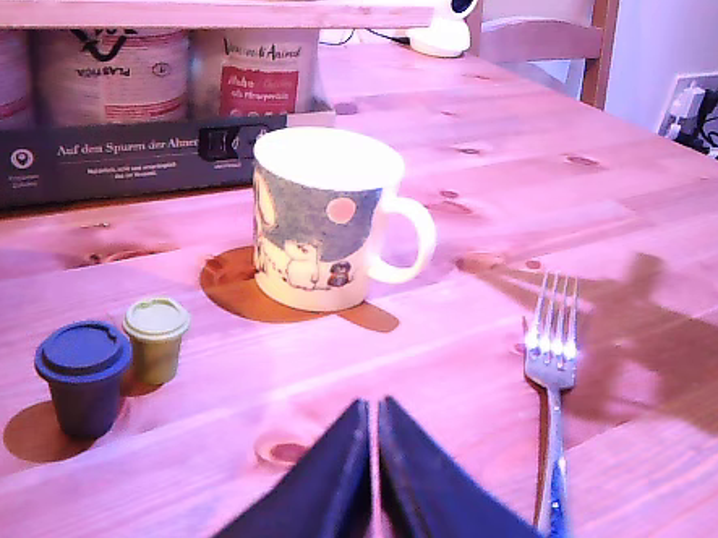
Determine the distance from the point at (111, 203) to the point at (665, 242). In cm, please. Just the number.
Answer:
40.0
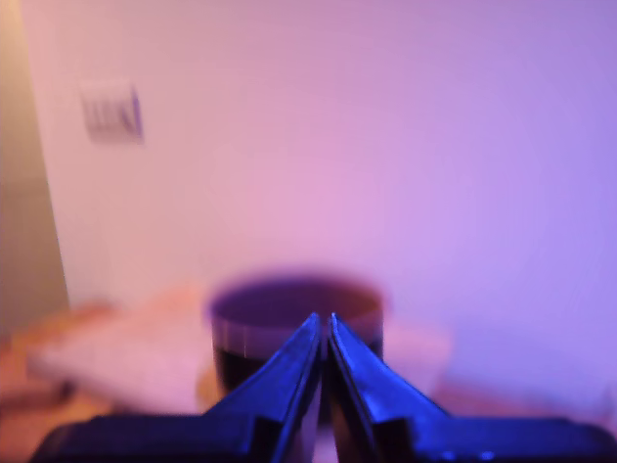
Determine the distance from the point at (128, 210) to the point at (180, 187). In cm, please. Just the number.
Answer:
15.3
